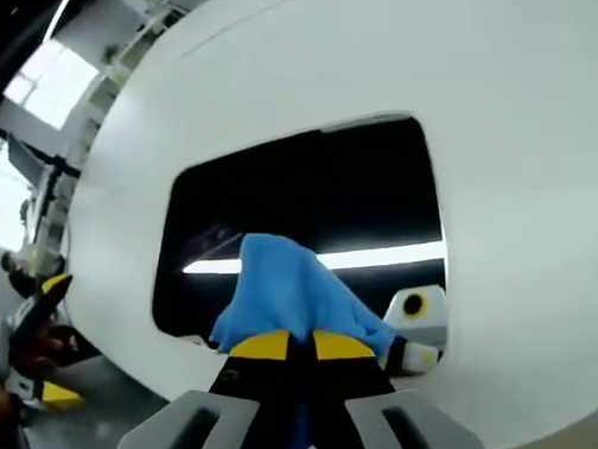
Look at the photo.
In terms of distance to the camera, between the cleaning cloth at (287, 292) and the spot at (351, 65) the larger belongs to the spot at (351, 65).
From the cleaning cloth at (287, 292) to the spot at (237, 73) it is 28 cm.
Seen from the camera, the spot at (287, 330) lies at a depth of 11 cm.
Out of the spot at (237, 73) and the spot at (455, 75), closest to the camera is the spot at (455, 75).
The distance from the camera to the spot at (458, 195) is 12 cm.
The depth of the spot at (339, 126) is 17 cm.
